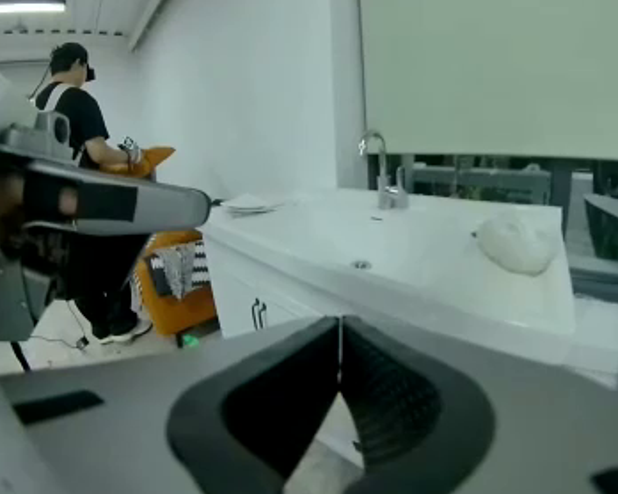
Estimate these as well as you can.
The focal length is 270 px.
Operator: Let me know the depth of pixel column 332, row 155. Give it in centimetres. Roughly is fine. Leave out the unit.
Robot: 103
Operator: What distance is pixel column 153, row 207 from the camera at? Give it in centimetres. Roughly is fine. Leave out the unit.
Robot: 14
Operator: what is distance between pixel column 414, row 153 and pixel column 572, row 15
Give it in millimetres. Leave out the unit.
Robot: 763
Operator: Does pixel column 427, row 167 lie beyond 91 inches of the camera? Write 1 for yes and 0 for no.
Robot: 0
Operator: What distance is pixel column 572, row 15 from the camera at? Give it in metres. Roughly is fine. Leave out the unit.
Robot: 0.38
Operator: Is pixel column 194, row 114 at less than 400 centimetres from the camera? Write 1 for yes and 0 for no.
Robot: 1
